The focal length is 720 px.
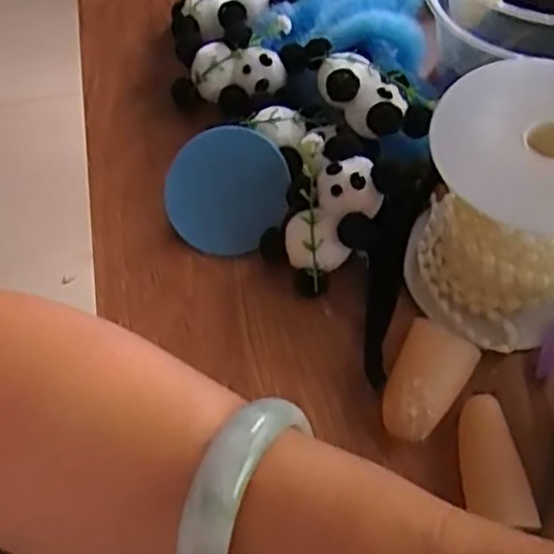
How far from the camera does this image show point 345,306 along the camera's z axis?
1.025 ft

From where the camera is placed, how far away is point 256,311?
0.313 m

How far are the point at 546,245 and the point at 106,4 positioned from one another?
285 mm

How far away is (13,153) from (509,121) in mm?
1255

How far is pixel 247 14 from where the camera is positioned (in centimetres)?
37.3

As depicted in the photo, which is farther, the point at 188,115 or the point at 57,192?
the point at 57,192

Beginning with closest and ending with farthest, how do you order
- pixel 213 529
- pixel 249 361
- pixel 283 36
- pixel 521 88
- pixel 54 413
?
pixel 213 529
pixel 54 413
pixel 521 88
pixel 249 361
pixel 283 36

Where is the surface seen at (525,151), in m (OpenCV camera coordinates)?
(0.084, -0.043, 0.249)

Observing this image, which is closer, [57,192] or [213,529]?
[213,529]

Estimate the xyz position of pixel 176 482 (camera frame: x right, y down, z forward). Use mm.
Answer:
(-29, 60, 209)

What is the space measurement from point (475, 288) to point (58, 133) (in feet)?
3.732

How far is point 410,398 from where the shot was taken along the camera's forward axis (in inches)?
10.75

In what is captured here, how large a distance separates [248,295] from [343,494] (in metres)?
0.128

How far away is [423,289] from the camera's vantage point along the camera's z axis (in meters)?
0.312

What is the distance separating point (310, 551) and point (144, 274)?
0.529 ft

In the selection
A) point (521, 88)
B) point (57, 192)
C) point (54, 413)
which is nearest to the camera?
point (54, 413)

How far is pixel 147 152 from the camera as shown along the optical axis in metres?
0.362

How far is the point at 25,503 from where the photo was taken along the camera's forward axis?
0.234m

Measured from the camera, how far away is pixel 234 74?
35.5 centimetres

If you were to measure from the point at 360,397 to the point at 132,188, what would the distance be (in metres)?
0.151

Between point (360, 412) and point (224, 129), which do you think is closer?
point (360, 412)

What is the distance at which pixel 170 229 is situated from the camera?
0.332 meters

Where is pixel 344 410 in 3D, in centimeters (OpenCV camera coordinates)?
(2.6, 5.3, 29.0)
